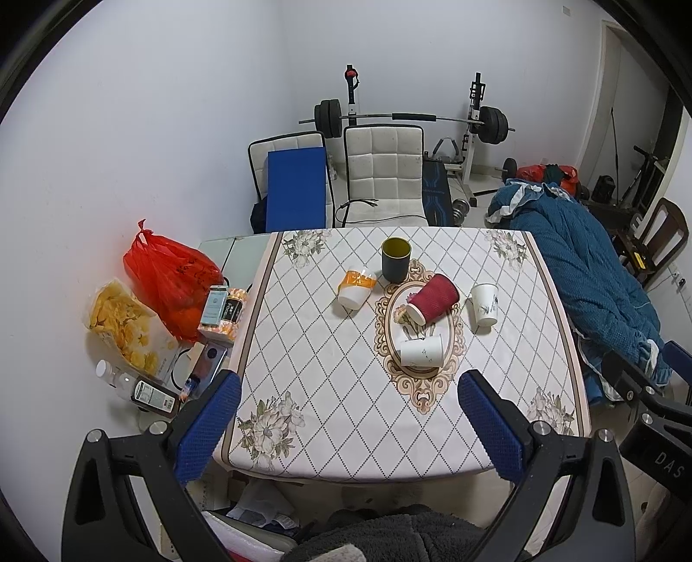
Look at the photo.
Looking at this photo, what's the depth of the red cup? Use m. 0.578 m
Where in the image do you see a white cup, and how far from the camera (in m)? (421, 352), 0.515 m
Is the spot at pixel (154, 414) nearer than 1 m to the camera or not? Write 1 for yes and 0 for no. 1
The orange-banded cup is how far from the camera? Use m. 0.616 m
